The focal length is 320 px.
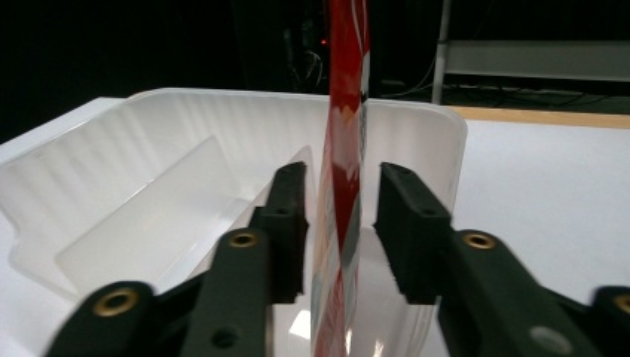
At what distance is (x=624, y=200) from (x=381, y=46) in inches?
60.26

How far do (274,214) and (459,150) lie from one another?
0.093 m

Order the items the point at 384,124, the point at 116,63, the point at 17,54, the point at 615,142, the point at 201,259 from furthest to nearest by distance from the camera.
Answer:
the point at 116,63
the point at 17,54
the point at 615,142
the point at 201,259
the point at 384,124

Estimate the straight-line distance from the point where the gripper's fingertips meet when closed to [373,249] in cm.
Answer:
11.1

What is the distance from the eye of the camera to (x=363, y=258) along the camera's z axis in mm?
207

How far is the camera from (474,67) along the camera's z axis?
1.446 metres

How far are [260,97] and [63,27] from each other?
3.765 feet

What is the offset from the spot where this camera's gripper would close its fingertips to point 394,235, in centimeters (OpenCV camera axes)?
(1.2, 0.9, -2.7)

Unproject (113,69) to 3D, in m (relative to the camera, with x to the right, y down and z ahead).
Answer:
(-0.715, -0.388, 1.142)

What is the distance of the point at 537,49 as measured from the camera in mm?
1318

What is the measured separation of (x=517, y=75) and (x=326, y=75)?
0.947 meters

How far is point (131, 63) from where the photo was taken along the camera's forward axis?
3.892 feet

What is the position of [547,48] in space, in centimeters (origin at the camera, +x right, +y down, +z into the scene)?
(94.7, -52.8, 130.2)

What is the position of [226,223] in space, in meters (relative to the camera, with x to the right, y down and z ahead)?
(-0.068, 0.035, 0.251)

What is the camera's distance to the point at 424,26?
161.0cm

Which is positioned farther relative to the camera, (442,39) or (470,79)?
(470,79)

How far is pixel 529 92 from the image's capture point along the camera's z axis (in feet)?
5.726

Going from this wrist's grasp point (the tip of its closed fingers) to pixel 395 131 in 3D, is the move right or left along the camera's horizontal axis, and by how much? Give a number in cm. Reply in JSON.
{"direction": "right", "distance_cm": 3.7}

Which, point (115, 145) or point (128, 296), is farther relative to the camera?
point (115, 145)

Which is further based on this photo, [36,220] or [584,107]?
[584,107]

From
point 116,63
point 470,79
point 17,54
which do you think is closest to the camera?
point 17,54

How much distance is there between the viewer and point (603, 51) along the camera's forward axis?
1.231 m

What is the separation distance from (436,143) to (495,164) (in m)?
0.128

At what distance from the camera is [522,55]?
4.428 feet

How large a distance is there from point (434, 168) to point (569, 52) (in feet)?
5.063

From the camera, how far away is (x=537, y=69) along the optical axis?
1.360 metres

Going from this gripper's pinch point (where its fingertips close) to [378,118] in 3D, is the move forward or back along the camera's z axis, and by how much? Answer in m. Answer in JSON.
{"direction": "forward", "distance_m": 0.071}
